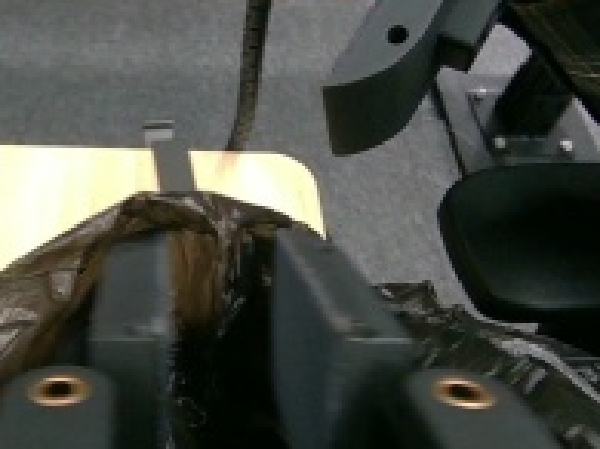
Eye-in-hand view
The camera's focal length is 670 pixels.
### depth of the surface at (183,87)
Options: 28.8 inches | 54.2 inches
54.2 inches

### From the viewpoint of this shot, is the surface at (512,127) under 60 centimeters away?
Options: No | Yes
No

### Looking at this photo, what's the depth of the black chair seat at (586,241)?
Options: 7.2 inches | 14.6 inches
14.6 inches

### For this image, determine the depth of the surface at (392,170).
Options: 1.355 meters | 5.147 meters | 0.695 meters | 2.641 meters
1.355 meters

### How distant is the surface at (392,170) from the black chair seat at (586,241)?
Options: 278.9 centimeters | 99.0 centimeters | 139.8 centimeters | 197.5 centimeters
99.0 centimeters

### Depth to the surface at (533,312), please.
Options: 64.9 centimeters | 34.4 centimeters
34.4 centimeters

